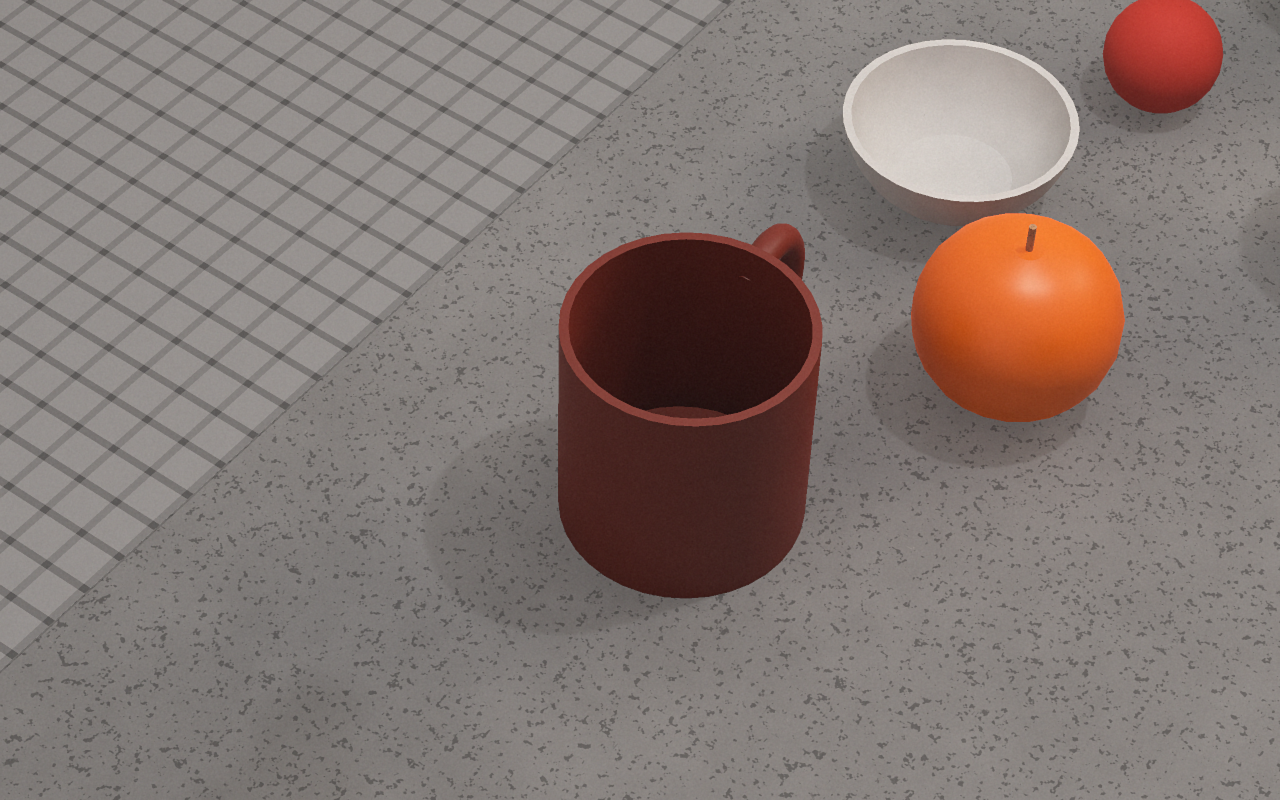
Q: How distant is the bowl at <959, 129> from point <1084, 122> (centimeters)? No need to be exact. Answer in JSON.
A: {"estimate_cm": 5}
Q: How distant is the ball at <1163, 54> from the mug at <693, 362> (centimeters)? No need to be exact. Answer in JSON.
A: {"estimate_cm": 22}
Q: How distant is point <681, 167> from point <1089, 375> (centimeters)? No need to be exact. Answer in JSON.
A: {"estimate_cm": 18}
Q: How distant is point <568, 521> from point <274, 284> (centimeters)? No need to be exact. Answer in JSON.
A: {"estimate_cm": 105}
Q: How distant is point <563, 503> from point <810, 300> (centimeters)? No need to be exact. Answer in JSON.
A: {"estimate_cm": 11}
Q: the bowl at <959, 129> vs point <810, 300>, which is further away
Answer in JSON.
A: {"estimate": "bowl at <959, 129>"}
